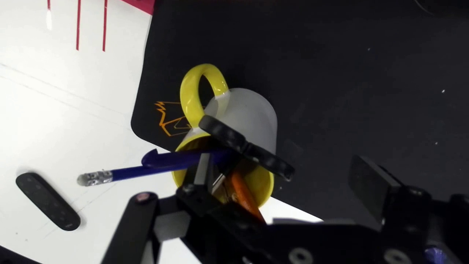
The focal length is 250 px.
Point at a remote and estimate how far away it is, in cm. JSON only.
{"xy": [43, 195], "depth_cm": 38.5}
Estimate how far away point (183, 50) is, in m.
0.251
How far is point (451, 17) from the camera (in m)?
0.204
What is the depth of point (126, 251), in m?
0.078
